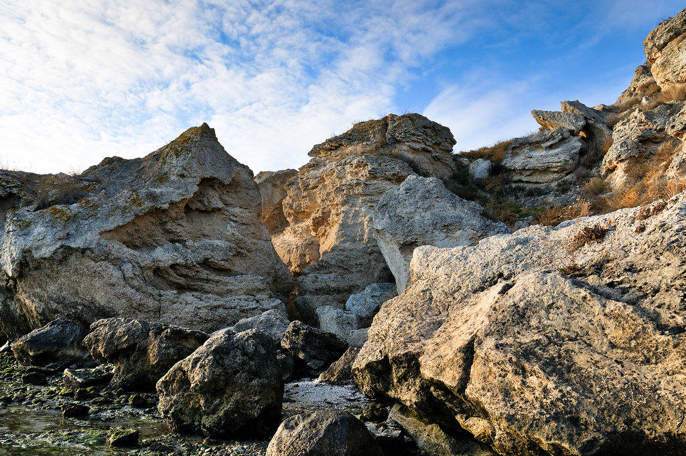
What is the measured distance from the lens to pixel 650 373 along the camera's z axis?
347 cm

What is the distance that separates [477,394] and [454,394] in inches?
18.6

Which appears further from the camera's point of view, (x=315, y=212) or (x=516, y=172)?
(x=516, y=172)

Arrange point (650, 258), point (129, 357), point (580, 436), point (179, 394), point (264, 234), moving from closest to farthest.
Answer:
point (580, 436) < point (650, 258) < point (179, 394) < point (129, 357) < point (264, 234)

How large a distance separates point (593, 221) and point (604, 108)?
20093mm

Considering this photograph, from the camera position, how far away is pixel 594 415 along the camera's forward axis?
335 centimetres

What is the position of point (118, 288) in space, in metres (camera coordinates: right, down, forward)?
(-5.46, 1.47, 10.22)

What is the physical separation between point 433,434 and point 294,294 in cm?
1017

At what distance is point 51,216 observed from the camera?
35.4 ft

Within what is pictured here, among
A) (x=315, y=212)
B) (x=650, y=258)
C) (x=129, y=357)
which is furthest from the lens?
(x=315, y=212)

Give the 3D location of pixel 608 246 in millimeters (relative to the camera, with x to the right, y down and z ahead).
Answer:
(3005, 208, 4758)

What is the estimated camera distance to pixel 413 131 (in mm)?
18234

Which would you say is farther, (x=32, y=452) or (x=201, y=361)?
(x=201, y=361)

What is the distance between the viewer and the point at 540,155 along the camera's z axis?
20047 millimetres

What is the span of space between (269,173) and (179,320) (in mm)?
12279

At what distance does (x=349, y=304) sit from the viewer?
12406mm

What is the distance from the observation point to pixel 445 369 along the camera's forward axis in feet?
14.2

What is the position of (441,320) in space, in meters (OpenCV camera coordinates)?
(1.21, 1.13, 5.17)

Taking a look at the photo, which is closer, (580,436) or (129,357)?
(580,436)

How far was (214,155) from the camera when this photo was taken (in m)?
13.6

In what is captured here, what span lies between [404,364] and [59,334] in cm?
800

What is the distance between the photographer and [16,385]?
24.1 feet

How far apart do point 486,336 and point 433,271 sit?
1775 mm
